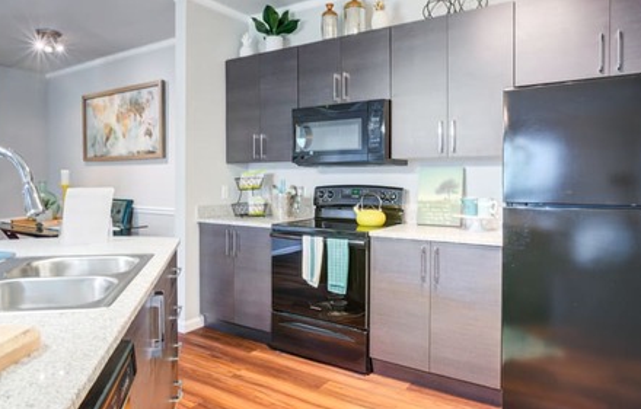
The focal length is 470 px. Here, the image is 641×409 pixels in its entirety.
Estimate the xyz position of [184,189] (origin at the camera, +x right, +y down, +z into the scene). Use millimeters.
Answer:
(-1018, -109, 3470)

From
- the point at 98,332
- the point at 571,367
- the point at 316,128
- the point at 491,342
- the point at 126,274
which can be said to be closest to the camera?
the point at 98,332

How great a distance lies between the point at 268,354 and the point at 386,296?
0.93 meters

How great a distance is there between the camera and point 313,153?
329 centimetres

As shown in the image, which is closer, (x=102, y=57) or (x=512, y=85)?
(x=512, y=85)

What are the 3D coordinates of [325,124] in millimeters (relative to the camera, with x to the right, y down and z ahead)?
(31, -547, 3228)

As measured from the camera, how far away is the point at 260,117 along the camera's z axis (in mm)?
3589

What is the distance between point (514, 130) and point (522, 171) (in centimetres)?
18

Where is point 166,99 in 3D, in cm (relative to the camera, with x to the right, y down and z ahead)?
(-155, -105, 467)

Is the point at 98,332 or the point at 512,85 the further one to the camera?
the point at 512,85

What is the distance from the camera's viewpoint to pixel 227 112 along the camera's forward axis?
12.4ft

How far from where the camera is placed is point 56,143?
227 inches

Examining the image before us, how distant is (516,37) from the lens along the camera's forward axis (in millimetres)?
2573

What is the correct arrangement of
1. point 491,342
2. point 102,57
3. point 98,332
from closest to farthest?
point 98,332 → point 491,342 → point 102,57

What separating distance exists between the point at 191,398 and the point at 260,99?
7.06 feet

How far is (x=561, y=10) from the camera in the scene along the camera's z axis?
2.45 m

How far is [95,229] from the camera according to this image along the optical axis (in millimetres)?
2113

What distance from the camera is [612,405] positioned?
1922mm

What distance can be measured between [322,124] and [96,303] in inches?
91.5

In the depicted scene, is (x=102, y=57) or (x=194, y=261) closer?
(x=194, y=261)

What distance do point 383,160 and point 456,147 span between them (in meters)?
0.47

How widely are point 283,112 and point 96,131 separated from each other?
2855 millimetres

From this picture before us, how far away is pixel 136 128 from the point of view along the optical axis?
4.85 m
